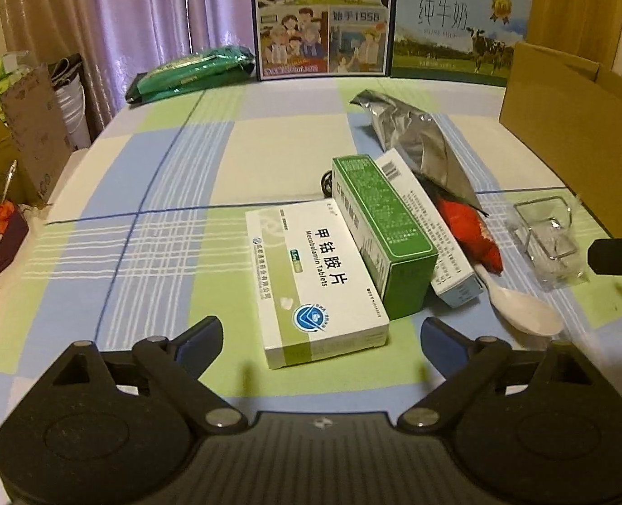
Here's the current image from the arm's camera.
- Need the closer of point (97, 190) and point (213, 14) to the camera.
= point (97, 190)
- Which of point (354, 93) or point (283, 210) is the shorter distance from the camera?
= point (283, 210)
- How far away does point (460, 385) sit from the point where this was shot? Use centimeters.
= 7.1
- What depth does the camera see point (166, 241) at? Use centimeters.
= 26.7
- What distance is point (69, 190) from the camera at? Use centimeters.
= 32.0
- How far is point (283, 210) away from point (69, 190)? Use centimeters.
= 27.6
